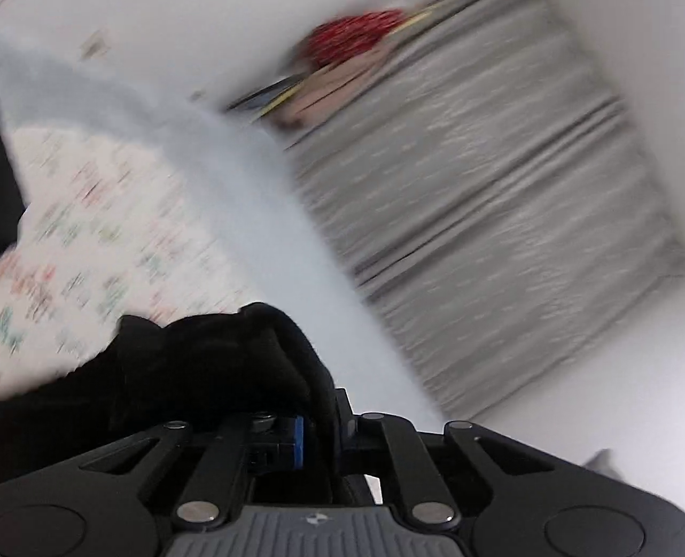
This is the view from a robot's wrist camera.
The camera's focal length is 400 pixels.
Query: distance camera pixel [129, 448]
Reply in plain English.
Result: The distance between the lens and pixel [129, 448] is 75 mm.
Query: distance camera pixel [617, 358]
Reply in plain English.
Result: The distance between the lens and pixel [617, 358] is 2054 mm.
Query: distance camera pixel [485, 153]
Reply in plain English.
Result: The distance between the lens and pixel [485, 153] is 2120 mm.
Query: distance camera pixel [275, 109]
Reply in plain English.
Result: The distance between the lens and pixel [275, 109] is 2111 mm.
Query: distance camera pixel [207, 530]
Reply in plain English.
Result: The distance between the lens and pixel [207, 530] is 52 mm.
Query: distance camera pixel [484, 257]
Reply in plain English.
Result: The distance between the lens and pixel [484, 257] is 2236 mm.
